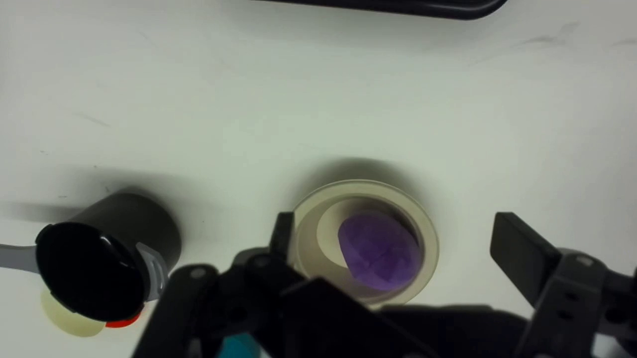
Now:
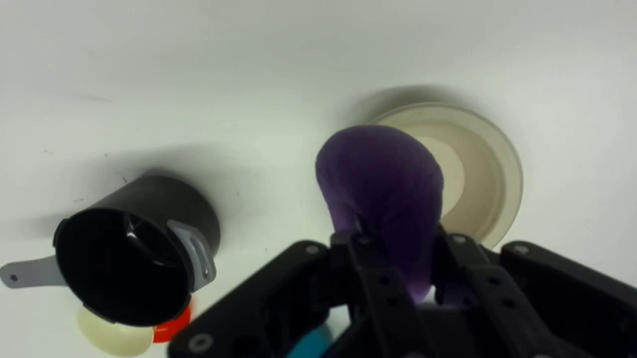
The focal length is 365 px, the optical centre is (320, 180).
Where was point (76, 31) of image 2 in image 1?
[87, 64]
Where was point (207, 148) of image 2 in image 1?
[183, 178]
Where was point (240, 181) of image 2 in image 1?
[206, 210]
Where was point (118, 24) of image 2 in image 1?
[124, 67]
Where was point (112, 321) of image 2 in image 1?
[73, 311]
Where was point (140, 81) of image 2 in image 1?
[134, 114]
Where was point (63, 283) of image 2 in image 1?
[37, 272]
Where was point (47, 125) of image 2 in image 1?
[46, 133]
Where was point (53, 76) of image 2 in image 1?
[59, 95]
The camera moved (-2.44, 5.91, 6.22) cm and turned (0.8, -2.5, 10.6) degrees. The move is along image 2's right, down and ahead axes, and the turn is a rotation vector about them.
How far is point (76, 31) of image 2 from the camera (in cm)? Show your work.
In image 1: (87, 64)
Lens distortion: small
Corrected for the turn = (87, 64) rotated by (-0.8, 2.5, -10.6) degrees = (93, 115)
Shift in y = 115 − 31 = 84 px
Pixels from centre = 115 − 180 = -65 px
Depth = (focal length × move down − pixels from centre × move ahead) ÷ shift = (365 × 5.91 − (-65) × 6.22) ÷ 84 = (2157.15 − (-404.3)) ÷ 84 = 2561.45 ÷ 84 = 30.5 cm
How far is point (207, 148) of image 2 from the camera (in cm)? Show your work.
In image 1: (183, 178)
Lens distortion: small
Corrected for the turn = (183, 178) rotated by (-0.8, 2.5, -10.6) degrees = (203, 206)
Shift in y = 206 − 148 = 58 px
Pixels from centre = 206 − 180 = 26 px
Depth = (focal length × move down − pixels from centre × move ahead) ÷ shift = (365 × 5.91 − 26 × 6.22) ÷ 58 = (2157.15 − 161.72) ÷ 58 = 1995.43 ÷ 58 = 34.4 cm
